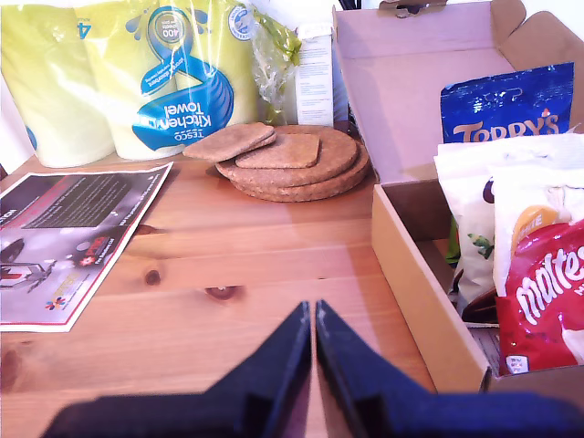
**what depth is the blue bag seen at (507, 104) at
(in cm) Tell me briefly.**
Looking through the camera, the blue bag seen at (507, 104) is about 32.6 cm away.

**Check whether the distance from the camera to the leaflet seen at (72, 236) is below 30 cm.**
No

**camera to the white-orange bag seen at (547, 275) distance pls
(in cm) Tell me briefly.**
The estimated depth of the white-orange bag seen at (547, 275) from the camera is 25.5 cm.

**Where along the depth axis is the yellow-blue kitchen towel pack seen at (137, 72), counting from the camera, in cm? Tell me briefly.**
From the lens, the yellow-blue kitchen towel pack seen at (137, 72) is about 52.4 cm away.

